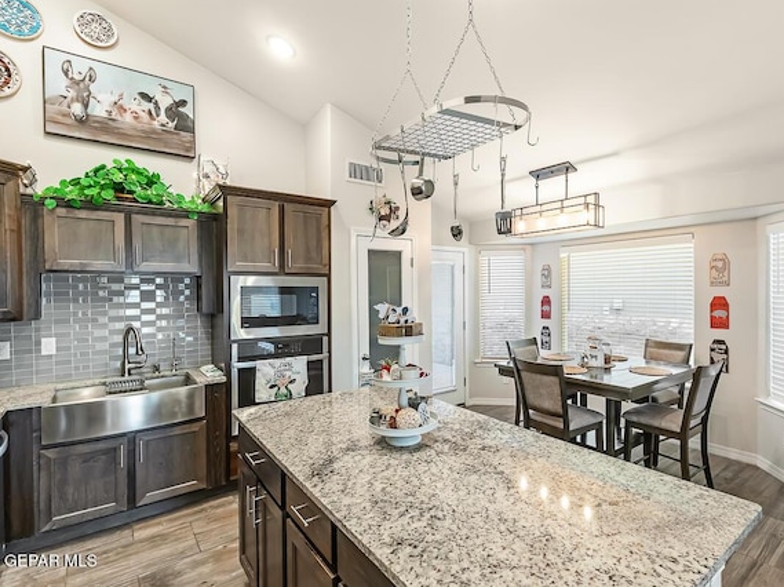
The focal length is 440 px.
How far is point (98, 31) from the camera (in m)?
3.281
